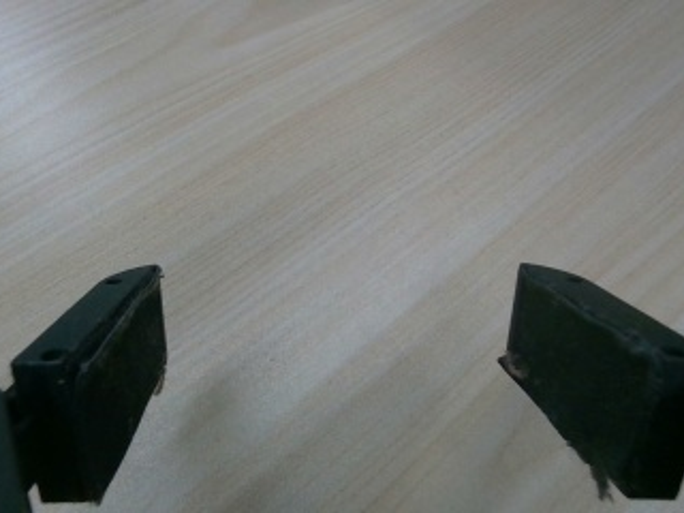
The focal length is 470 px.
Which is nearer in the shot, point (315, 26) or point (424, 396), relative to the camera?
point (424, 396)

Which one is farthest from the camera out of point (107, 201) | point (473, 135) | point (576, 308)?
point (473, 135)

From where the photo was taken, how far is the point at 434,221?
149 millimetres

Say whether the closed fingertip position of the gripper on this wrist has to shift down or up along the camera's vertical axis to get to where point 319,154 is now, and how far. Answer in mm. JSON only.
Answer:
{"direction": "up", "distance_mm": 43}

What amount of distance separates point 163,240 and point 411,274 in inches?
2.99

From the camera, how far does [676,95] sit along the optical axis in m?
0.187

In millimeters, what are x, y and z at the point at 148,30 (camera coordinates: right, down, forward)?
(-83, -97, 191)

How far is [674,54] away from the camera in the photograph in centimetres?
19.9

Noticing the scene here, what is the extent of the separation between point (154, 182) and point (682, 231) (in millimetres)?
169

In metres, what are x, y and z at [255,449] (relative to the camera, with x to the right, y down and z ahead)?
(-0.021, 0.047, 0.111)

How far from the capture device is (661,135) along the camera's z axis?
175mm

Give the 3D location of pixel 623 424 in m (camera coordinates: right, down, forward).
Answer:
(0.041, 0.024, 0.071)

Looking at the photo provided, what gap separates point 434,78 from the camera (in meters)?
0.185

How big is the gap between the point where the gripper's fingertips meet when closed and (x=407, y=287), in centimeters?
3.0

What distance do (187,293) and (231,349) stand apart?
0.86 inches

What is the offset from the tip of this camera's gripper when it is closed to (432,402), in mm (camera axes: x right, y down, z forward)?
(23, 30, 6)

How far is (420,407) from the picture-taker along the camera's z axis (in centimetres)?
11.9

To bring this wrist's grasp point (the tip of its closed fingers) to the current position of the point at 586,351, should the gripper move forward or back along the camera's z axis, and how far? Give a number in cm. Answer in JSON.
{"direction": "back", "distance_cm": 3.7}

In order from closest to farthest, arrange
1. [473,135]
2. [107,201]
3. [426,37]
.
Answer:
1. [107,201]
2. [473,135]
3. [426,37]

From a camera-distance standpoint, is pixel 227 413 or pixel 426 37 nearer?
pixel 227 413

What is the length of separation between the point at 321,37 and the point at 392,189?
8.4cm

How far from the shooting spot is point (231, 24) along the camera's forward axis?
19.6 centimetres

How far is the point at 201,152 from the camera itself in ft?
0.519

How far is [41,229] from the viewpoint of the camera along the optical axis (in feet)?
0.452

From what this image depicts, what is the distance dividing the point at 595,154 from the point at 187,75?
153mm

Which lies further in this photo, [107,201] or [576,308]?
[107,201]

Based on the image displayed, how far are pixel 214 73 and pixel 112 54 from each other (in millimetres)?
46
